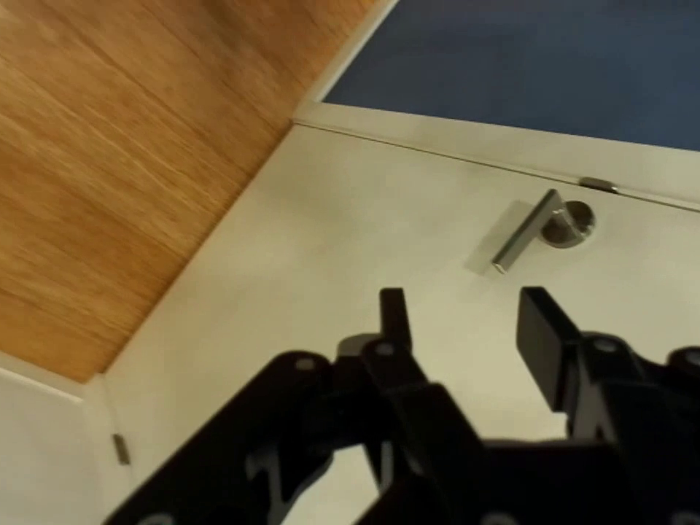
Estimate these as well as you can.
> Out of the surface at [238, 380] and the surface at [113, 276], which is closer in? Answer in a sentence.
The surface at [238, 380] sits closer.
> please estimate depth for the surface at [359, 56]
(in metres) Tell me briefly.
About 1.32 m.
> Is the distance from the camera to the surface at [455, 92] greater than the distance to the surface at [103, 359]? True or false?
False
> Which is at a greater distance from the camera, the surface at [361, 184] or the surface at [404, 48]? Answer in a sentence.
That would be the surface at [404, 48].
